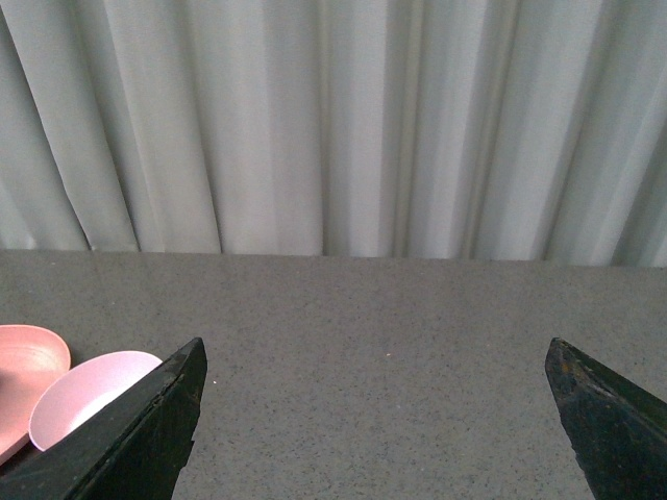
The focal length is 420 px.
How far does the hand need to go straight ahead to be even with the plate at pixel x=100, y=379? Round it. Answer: approx. 23 cm
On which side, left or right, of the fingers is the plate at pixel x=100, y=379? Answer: left
